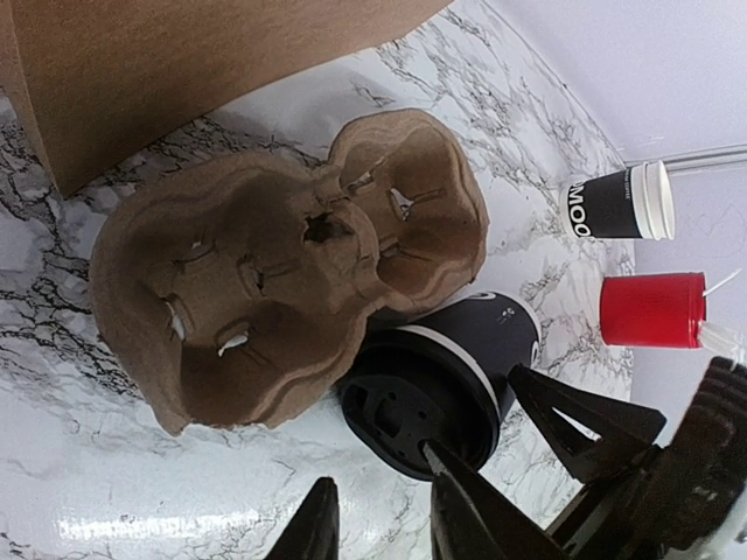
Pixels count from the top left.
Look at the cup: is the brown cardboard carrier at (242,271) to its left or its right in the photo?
left
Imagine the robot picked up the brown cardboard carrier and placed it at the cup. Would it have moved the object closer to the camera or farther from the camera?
farther
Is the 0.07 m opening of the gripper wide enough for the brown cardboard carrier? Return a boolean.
false
